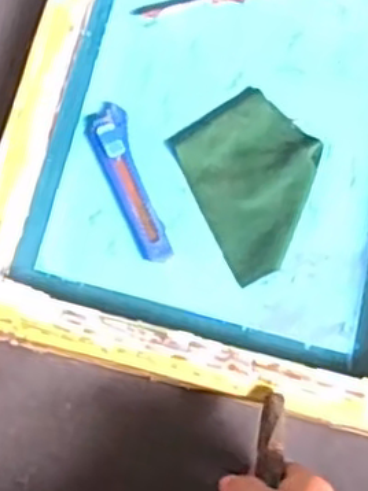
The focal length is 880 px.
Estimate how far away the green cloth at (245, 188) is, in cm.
69.7
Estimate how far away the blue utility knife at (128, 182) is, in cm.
69.1
